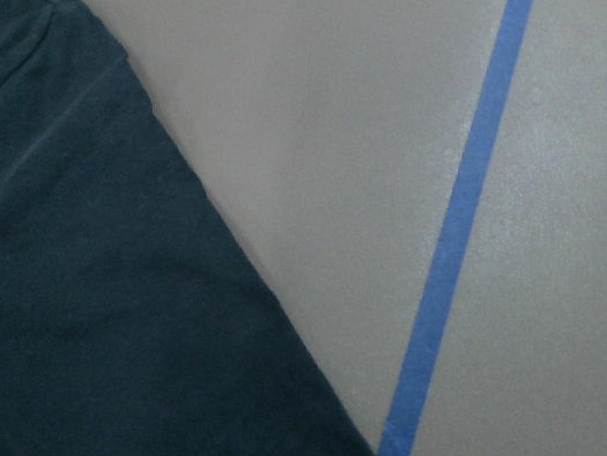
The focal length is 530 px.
Question: For this image, determine the depth of the spot at column 373, row 151. Reply in plain English.
Answer: That's 20.1 cm.

Question: Please compute the straight-line distance between the spot at column 483, row 146 and the spot at column 38, row 262. Reply in plain English.
Answer: Roughly 17.0 cm in a straight line.

Question: Which one is deeper in the image, the spot at column 445, row 338 or the spot at column 464, row 91? Reply in plain English.
Answer: I'd go with the spot at column 464, row 91.

Question: Need depth of the spot at column 483, row 146 from the camera. Reply in plain English.
Answer: Somewhere near 19.7 cm.

Question: Say the depth of the spot at column 350, row 157. Reply in plain English.
Answer: Looks like 20.1 cm.

Question: How far is the spot at column 373, row 151 to the spot at column 373, row 177? Reply in plain English.
Answer: Straight line: 1.1 cm.

